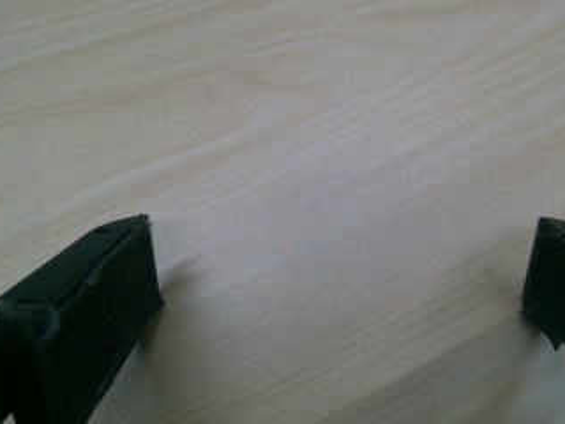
nearer the camera? the spot at pixel (309, 287) or the spot at pixel (196, 69)
spot at pixel (309, 287)
camera to the spot at pixel (191, 133) distance pls
Give it in inches.
5.0
Let me know the depth of the spot at pixel (9, 101). Give it in inches.
5.4
